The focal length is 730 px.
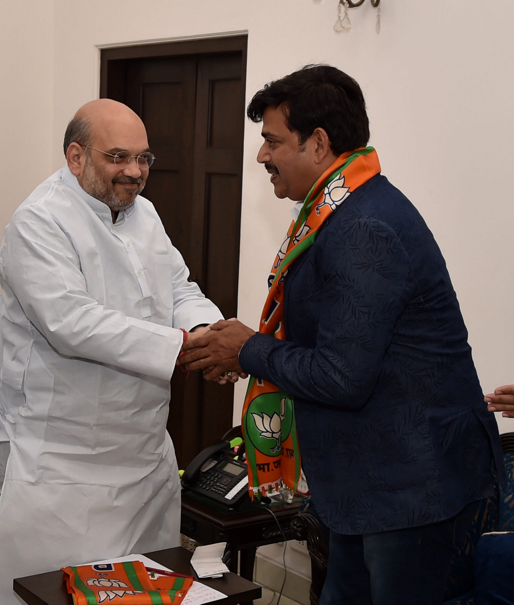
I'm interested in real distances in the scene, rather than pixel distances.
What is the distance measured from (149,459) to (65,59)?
306 cm

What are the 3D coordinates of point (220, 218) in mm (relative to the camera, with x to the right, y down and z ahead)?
(-196, -445, 3881)

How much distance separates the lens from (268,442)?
1918 millimetres

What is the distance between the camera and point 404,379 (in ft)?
5.36

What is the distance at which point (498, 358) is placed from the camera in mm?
2725

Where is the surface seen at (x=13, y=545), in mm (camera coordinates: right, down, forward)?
(-691, 690, 2066)

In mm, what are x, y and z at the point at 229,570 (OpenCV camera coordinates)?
(-79, 767, 2084)

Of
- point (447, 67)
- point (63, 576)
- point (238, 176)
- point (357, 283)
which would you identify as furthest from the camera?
point (238, 176)

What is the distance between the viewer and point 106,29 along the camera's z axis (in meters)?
4.18

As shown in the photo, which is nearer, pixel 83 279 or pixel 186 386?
pixel 83 279

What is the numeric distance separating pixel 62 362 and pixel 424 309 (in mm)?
1056

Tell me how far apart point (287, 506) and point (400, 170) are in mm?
1405

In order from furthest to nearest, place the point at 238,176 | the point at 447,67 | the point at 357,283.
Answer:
1. the point at 238,176
2. the point at 447,67
3. the point at 357,283

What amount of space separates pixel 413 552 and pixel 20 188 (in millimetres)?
3580

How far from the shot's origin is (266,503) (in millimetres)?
2727

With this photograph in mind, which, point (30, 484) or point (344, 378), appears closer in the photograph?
point (344, 378)

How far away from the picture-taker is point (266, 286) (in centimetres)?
347

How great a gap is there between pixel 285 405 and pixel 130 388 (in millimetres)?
525

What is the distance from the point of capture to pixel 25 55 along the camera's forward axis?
4.38 metres

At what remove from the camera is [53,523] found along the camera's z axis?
2074 mm

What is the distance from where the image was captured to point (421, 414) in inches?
64.0

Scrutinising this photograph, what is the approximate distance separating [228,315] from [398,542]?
7.52 feet

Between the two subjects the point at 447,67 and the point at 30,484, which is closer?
the point at 30,484
